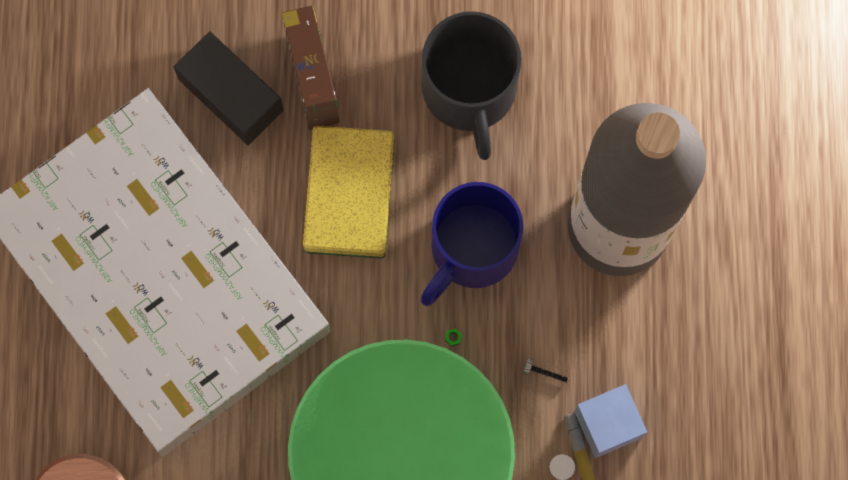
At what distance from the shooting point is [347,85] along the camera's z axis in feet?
6.166

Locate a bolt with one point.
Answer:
[543, 371]

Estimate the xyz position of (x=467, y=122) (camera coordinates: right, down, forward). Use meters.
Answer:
(0.037, -0.100, 1.844)

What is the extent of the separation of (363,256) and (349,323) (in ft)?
0.191

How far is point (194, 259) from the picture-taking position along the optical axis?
5.926 feet

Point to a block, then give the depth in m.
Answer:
(228, 88), 1.834 m

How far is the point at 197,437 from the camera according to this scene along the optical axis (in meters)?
1.816

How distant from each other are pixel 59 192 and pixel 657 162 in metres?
0.535

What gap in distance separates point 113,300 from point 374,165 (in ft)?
0.809

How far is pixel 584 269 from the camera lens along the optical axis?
1.847 m

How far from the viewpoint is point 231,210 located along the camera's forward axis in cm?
181.5

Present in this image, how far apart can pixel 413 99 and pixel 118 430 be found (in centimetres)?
37.9

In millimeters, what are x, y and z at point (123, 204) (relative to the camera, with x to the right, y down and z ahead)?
(-251, -30, 1816)

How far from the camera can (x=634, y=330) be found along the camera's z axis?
1.836 meters

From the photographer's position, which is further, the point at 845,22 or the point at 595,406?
the point at 845,22

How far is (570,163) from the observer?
73.45 inches

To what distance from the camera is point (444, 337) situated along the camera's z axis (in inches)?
72.21
